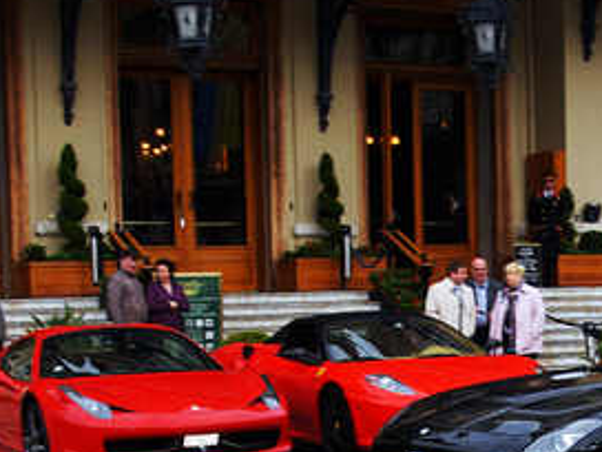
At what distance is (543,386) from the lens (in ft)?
27.2

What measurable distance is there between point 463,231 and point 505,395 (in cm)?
1483

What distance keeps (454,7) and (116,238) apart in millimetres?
7431

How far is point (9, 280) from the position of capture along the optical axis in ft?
63.3

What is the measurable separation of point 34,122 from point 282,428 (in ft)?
33.5

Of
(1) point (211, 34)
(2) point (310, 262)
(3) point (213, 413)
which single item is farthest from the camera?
(2) point (310, 262)

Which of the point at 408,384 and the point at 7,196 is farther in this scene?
the point at 7,196

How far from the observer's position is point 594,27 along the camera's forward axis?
21.7 m

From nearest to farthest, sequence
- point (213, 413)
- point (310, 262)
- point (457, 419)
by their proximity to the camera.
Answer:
point (457, 419) < point (213, 413) < point (310, 262)

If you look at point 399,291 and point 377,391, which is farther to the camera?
point 399,291

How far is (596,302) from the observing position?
20.3 meters

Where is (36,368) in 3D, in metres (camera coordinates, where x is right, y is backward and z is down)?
(-2.19, -11.03, 1.19)

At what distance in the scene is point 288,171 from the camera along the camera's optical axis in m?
21.0

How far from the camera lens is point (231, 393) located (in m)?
10.7

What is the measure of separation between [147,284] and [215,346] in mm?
1163

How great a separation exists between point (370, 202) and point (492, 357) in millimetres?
10328

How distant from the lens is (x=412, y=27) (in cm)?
2282

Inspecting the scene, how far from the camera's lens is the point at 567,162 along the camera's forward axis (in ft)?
71.0

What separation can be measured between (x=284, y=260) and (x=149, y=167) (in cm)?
258

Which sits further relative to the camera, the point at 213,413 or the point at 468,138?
the point at 468,138

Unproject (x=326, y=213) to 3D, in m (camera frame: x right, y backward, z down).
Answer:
(0.41, -20.83, -0.19)

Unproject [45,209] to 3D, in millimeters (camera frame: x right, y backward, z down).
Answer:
(-3746, -19493, -243)

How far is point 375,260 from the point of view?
2067cm
